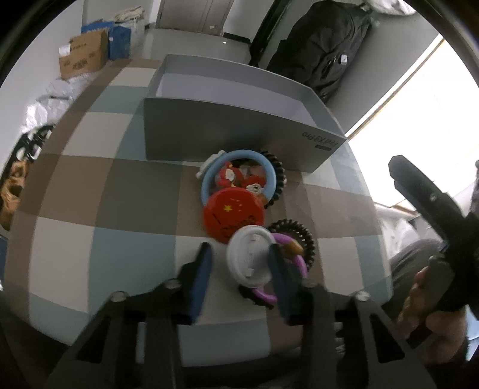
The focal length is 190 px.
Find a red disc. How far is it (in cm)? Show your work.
Position in the image: (232, 208)
Edge pixels: (204, 226), (259, 198)
Span in pixels = sqrt((259 - 204)^2 + (226 - 198)^2) = 62 px
Real span ≈ 4.2 cm
Depth = focal length * real span / span in pixels = 190 * 4.2 / 62 = 12.9 cm
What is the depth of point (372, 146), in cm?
43.7
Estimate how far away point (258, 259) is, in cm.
11.5
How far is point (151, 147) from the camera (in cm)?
13.1
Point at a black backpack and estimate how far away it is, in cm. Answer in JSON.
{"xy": [308, 58], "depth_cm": 35.0}
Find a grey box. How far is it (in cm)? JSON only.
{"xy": [203, 107], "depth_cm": 10.9}
